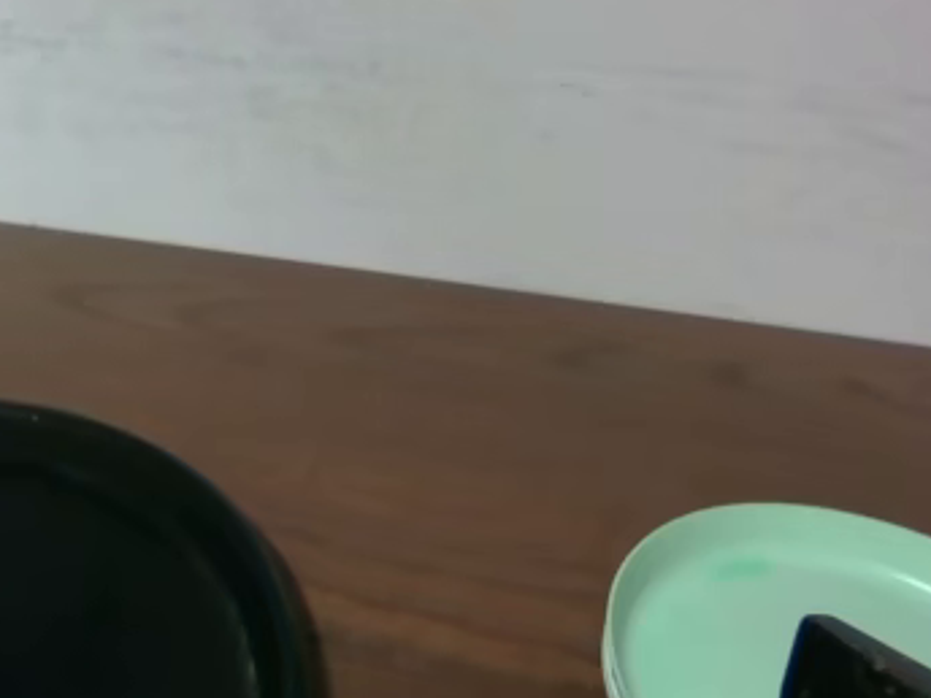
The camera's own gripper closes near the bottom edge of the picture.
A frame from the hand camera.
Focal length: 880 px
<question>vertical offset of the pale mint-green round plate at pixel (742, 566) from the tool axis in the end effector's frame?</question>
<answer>down by 145 millimeters</answer>
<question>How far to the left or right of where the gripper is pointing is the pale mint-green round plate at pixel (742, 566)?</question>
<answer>right by 161 millimeters</answer>
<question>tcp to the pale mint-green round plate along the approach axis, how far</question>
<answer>about 215 millimeters</answer>
